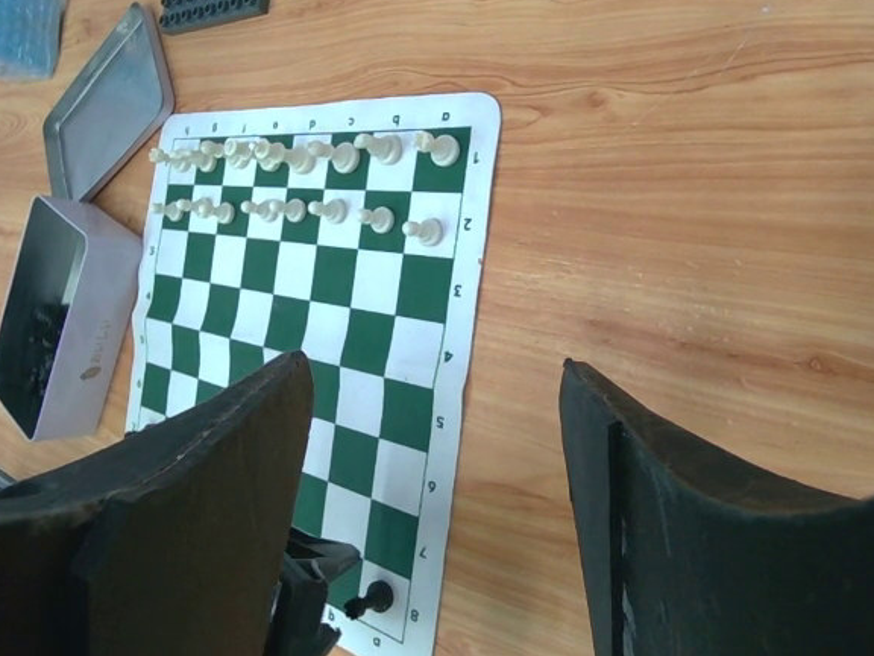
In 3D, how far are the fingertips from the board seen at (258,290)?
Estimated at 33.9 cm.
